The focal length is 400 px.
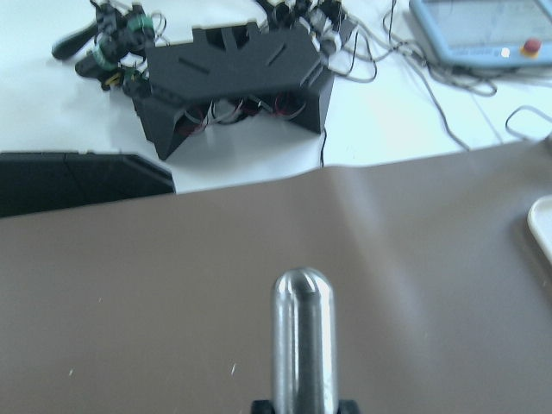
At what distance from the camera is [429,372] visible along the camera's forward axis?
361mm

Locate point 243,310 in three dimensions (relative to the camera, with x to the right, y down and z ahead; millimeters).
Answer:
(-32, 97, 386)

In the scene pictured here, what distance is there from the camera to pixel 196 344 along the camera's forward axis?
1.200 feet

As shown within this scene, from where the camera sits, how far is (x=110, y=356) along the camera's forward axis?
1.170 ft

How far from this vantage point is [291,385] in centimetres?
11.8

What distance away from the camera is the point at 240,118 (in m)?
0.56

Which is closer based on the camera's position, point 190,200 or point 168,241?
point 168,241

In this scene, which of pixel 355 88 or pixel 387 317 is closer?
pixel 387 317

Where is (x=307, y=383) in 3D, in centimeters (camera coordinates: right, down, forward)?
(0.9, 5.1, 11.7)

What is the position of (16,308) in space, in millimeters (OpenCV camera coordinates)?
(-244, 93, 376)

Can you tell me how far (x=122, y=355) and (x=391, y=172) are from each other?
36.0 centimetres

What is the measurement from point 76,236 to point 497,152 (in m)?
0.53

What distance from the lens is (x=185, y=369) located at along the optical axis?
1.162 ft

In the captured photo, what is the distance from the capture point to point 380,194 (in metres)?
0.47

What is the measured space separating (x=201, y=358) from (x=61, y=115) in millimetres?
391

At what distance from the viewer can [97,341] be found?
0.36 meters

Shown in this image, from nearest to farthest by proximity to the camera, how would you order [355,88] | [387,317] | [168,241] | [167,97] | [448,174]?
[387,317]
[168,241]
[167,97]
[448,174]
[355,88]

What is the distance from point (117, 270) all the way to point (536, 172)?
507 mm

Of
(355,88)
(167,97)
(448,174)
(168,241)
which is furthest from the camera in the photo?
(355,88)

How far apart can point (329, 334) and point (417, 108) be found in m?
0.57

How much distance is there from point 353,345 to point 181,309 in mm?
165

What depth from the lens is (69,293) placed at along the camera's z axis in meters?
0.39
